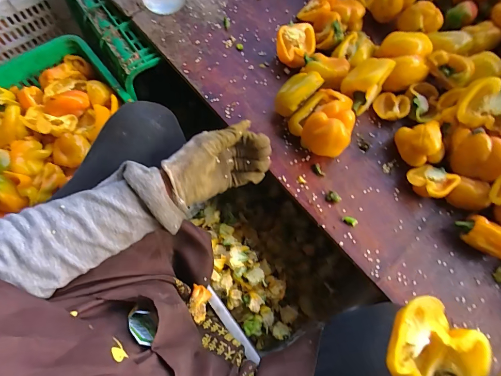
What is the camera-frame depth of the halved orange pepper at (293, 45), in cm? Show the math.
Edges: (296, 23), (296, 68)
True span across the view ≈ 8.9 cm
Span in pixels = 68 - 23 = 45 px
Focal length ≈ 300 px
Distance from the camera = focal length · true span / span in pixels = 300 · 8.9 / 45 = 59.3 cm
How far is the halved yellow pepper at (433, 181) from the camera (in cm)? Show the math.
Edges: (406, 173), (455, 187)
True span across the view ≈ 8.7 cm
Span in pixels = √((455 - 406)² + (187 - 173)²) = 51 px
Distance from the camera = focal length · true span / span in pixels = 300 · 8.7 / 51 = 51.2 cm
